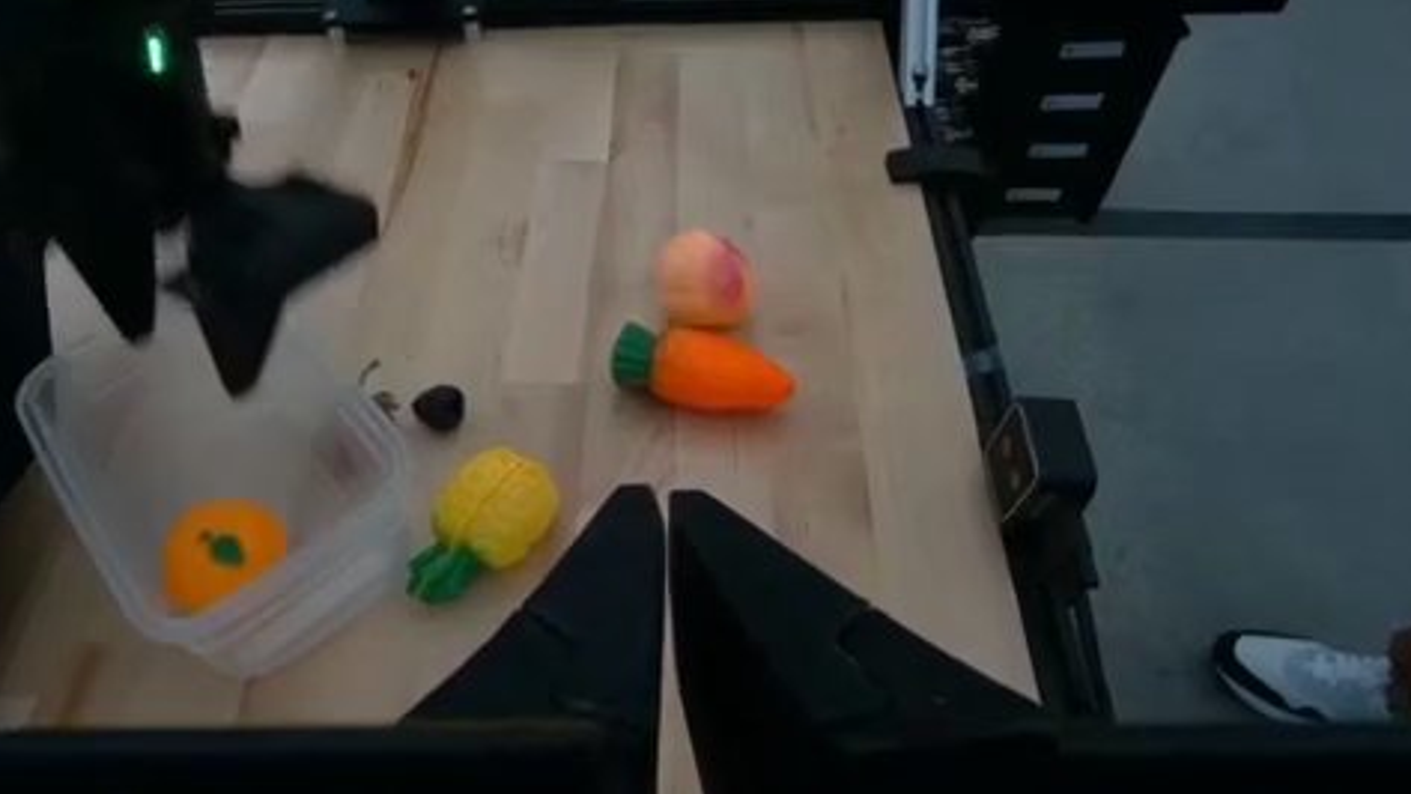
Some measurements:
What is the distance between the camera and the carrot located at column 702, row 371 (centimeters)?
48.1 centimeters.
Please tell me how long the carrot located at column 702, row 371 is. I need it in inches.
3.6 inches.
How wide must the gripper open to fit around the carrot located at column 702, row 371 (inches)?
1.4 inches.
